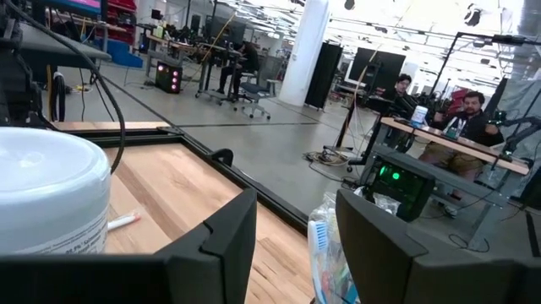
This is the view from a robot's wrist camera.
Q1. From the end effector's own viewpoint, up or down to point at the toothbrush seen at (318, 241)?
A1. Down

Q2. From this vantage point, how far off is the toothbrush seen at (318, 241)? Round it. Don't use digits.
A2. Twenty-four centimetres

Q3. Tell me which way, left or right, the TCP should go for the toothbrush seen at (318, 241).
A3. Right

